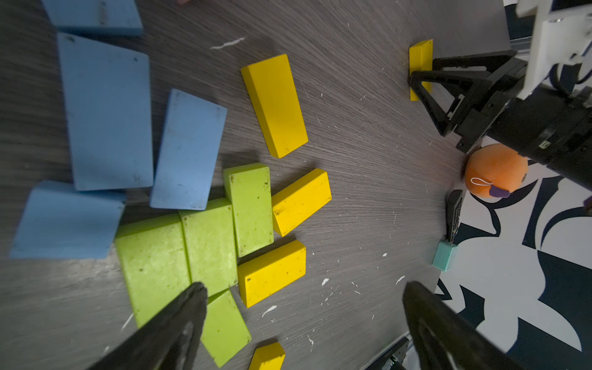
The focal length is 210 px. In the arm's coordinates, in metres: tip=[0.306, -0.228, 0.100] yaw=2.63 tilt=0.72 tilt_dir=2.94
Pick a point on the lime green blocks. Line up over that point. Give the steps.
Lime green blocks: at (208, 243)
Going straight down, the gripper lands at: (238, 233)
Error right in the picture ≈ -0.021 m
Error up in the picture ≈ 0.000 m
Picture right, in the arm's axes = (cos(yaw), sin(yaw)) = (cos(2.63), sin(2.63)) = (-0.872, 0.490)
Picture up, in the arm's axes = (-sin(yaw), cos(yaw)) = (-0.490, -0.872)
Move = error right × picture right + error up × picture up = -0.021 × (-0.872, 0.490) + 0.000 × (-0.490, -0.872) = (0.018, -0.010) m
New position = tip + move = (0.306, -0.228) + (0.018, -0.010) = (0.324, -0.238) m
Length of the move = √(0.018² + (-0.010)²) = 0.021 m
Lined up before moving (within 0.02 m)? 0.021 ≥ 0.02, so no
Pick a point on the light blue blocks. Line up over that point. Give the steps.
Light blue blocks: at (108, 112)
Going straight down, the gripper lands at: (238, 233)
Error right in the picture ≈ -0.055 m
Error up in the picture ≈ 0.076 m
Picture right, in the arm's axes = (cos(yaw), sin(yaw)) = (cos(2.63), sin(2.63)) = (-0.872, 0.490)
Picture up, in the arm's axes = (-sin(yaw), cos(yaw)) = (-0.490, -0.872)
Move = error right × picture right + error up × picture up = -0.055 × (-0.872, 0.490) + 0.076 × (-0.490, -0.872) = (0.011, -0.093) m
New position = tip + move = (0.306, -0.228) + (0.011, -0.093) = (0.317, -0.321) m
Length of the move = √(0.011² + (-0.093)²) = 0.094 m
Lined up before moving (within 0.02 m)? 0.094 ≥ 0.02, so no
